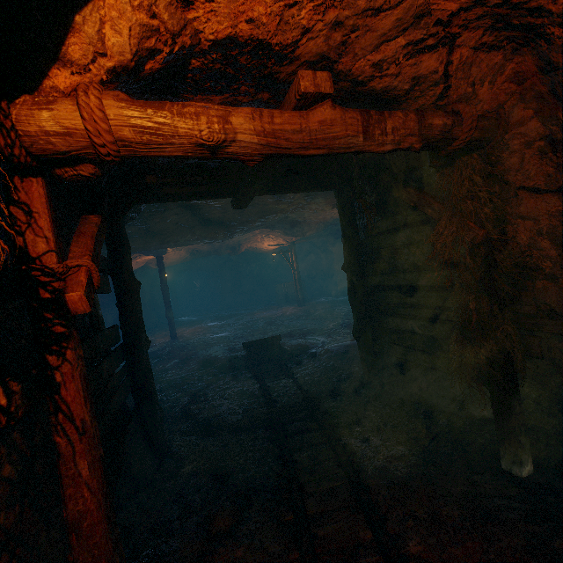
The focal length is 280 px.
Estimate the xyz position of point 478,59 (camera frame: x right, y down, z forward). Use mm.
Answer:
(1791, -2014, 2553)

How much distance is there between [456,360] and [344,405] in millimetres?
2456

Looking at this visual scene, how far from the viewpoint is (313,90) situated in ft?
7.07

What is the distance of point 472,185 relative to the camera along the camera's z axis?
308 centimetres

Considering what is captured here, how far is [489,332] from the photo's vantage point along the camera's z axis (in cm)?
318

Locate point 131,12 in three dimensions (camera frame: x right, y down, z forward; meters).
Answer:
(-0.88, -1.58, 1.66)

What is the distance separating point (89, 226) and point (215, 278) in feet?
92.2

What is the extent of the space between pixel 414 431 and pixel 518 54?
464 cm

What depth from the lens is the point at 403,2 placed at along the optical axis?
2070 mm

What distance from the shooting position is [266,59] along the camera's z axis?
2.32 metres

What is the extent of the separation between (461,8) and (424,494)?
14.6ft

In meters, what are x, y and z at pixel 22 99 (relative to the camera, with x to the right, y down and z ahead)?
(-1.47, -1.03, 1.60)

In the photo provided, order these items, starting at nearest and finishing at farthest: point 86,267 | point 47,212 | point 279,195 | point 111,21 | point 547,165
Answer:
point 111,21 < point 47,212 < point 86,267 < point 547,165 < point 279,195

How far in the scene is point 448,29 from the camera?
234 centimetres

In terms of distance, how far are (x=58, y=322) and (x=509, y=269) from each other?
4.14 m

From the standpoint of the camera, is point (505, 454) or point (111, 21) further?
point (505, 454)

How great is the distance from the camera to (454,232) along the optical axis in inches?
127

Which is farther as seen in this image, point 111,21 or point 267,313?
point 267,313

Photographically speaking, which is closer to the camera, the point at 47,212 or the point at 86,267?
the point at 47,212

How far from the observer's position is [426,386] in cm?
495

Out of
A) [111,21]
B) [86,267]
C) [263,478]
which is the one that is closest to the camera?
[111,21]

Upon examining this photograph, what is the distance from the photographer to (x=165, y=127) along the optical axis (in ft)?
6.04

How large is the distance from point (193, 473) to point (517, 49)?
617 centimetres
